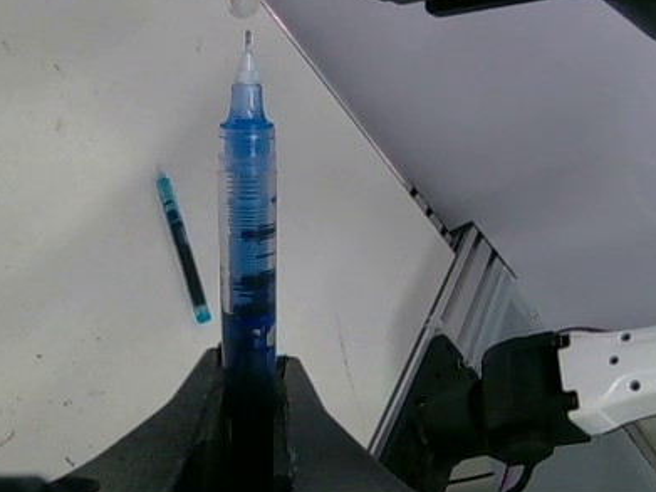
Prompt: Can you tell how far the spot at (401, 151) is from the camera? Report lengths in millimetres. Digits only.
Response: 771

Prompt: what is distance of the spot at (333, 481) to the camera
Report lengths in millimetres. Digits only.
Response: 78

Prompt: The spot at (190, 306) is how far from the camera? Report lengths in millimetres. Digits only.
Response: 459

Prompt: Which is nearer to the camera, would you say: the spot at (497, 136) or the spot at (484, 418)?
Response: spot at (484, 418)

